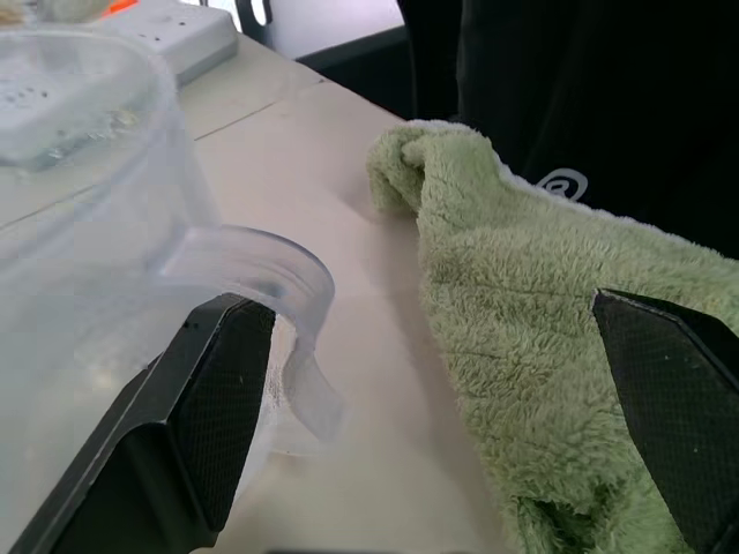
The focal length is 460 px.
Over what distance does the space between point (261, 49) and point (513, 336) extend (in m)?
0.330

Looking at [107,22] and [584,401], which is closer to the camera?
[584,401]

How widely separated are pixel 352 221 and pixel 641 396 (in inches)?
5.99

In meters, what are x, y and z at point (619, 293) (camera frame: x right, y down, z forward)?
(0.051, 0.004, 0.090)

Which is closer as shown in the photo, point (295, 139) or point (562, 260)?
point (562, 260)

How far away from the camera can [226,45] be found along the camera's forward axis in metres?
0.349

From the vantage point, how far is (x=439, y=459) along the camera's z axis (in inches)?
5.37

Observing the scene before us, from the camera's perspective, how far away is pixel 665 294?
0.402 feet

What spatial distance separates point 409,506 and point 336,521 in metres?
0.021

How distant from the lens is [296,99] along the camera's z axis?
12.07 inches

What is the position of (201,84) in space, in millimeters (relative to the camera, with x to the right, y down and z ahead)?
(-115, -135, 321)

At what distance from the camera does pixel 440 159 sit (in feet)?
0.575

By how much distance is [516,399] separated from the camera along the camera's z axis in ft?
0.393

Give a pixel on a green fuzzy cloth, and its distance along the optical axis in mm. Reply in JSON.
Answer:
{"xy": [543, 323], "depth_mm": 130}

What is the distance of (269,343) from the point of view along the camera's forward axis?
9.1cm

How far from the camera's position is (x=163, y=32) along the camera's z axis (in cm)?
32.7

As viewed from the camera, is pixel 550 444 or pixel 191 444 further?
pixel 550 444

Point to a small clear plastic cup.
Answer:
(82,230)

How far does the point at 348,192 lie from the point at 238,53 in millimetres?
206
